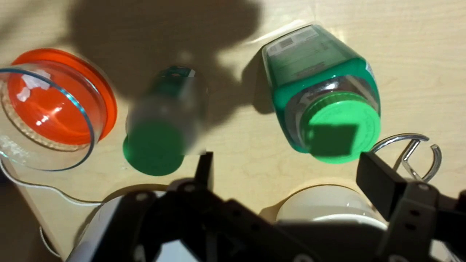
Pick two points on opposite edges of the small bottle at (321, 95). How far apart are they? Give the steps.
True size ≈ 8.5 cm
Opposite edges: (275, 111), (374, 78)
Size in the image = √((374 - 275)² + (111 - 78)²) = 104 px
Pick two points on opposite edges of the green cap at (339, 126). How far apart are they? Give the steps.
True size ≈ 5.7 cm
Opposite edges: (306, 149), (371, 106)
Size in the image = √((371 - 306)² + (149 - 106)²) = 78 px
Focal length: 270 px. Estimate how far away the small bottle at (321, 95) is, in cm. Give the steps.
Depth = focal length × true size / size in the image = 270 × 8.5 / 104 = 22.1 cm
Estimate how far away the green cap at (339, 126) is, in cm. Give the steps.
Depth = focal length × true size / size in the image = 270 × 5.7 / 78 = 19.7 cm
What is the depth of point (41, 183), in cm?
49.5
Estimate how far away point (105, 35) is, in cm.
35.8
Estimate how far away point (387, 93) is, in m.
0.400
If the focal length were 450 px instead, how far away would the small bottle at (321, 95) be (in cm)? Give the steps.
Depth = focal length × true size / size in the image = 450 × 8.5 / 104 = 36.8 cm
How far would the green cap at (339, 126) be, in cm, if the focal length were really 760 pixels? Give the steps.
Depth = focal length × true size / size in the image = 760 × 5.7 / 78 = 55.5 cm
